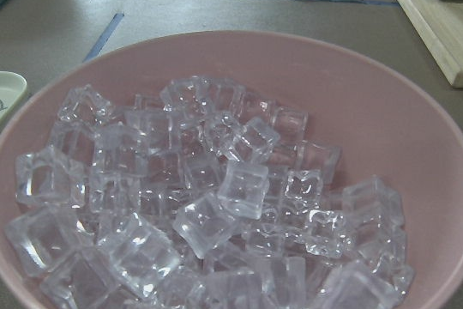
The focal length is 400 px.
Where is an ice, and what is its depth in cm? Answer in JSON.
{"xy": [80, 282], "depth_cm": 15.2}
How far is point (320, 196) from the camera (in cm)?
21.9
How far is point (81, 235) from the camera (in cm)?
16.6
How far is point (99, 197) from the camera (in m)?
0.190
